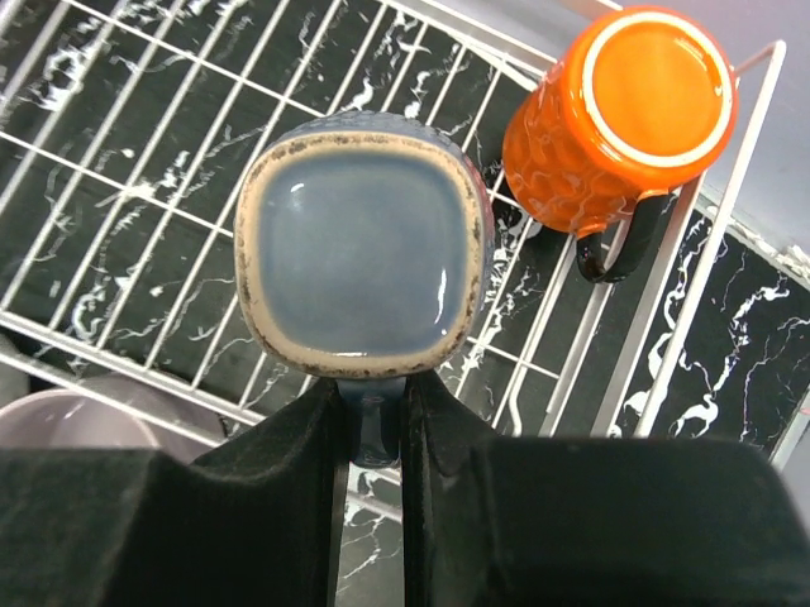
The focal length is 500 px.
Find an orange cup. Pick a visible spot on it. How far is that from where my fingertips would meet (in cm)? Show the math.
Where the fingertips would meet: pixel (378, 364), depth ≈ 14.9 cm
Orange cup: pixel (630, 116), depth ≈ 21.3 cm
Forward = object depth - fingertip depth = 21.3 - 14.9 = 6.4 cm
Right of the fingertips ≈ 10.5 cm
Down from the fingertips ≈ -9.9 cm
Total distance = √(forward² + right² + down²) = √(6.4² + 10.5² + (-9.9)²) = 15.8 cm
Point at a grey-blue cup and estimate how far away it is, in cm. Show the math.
Position in the image: (363, 230)
Edges: (285, 359), (440, 134)
Size in pixels = √((440 - 285)² + (359 - 134)²) = 273 px
True size ≈ 4.9 cm
Depth = focal length × true size / size in pixels = 500 × 4.9 / 273 = 9.0 cm
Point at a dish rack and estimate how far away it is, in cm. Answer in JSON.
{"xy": [519, 62], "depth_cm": 34.4}
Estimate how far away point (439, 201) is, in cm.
8.6
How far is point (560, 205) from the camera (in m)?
0.26
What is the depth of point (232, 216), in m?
0.32
